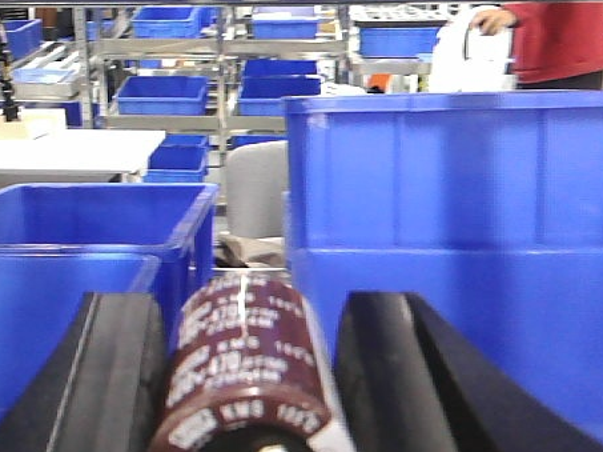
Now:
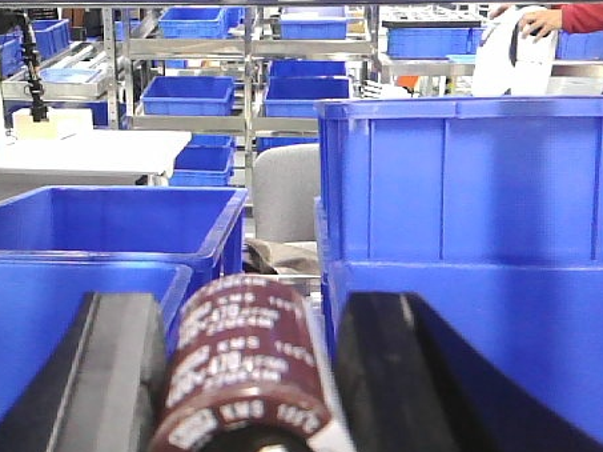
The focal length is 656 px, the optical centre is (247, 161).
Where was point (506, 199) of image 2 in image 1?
[457, 187]
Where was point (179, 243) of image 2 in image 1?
[148, 235]
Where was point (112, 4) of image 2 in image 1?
[82, 4]
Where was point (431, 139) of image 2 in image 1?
[386, 132]
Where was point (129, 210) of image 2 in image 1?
[101, 206]
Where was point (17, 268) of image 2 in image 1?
out of view
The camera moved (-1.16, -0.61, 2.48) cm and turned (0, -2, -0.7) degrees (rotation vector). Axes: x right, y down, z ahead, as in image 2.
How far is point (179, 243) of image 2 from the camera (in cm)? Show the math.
In image 1: (148, 235)
Lens distortion: small
Without the rotation = (148, 235) rotated by (0, 2, 0.7) degrees = (170, 234)
Parallax in x = 170 - 179 = -9 px, too small to triangulate
Depth by eye: about 105.0 cm
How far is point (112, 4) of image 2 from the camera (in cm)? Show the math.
In image 1: (82, 4)
Lens distortion: small
Without the rotation = (82, 4) rotated by (0, 2, 0.7) degrees = (108, 3)
Parallax in x = 108 - 112 = -4 px, too small to triangulate
Depth by eye: about 95.1 cm
